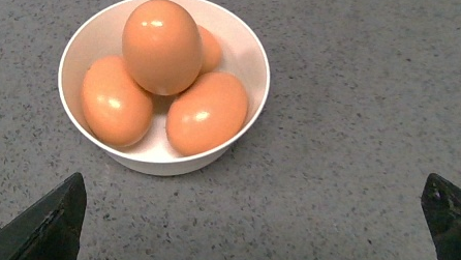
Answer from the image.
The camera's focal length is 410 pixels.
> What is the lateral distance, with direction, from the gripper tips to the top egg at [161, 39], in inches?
I'd say 1.3 in to the left.
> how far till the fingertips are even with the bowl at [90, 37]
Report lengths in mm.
The bowl at [90, 37] is 156 mm ahead.
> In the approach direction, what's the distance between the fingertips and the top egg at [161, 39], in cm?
The top egg at [161, 39] is 11.4 cm ahead.
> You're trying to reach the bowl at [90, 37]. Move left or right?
Left!
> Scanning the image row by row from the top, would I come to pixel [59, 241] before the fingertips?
No.
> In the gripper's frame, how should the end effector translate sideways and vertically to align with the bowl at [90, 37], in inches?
It's 3.3 in to the left and 1.0 in down in the gripper's frame.
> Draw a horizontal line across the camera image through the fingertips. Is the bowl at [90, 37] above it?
Yes.
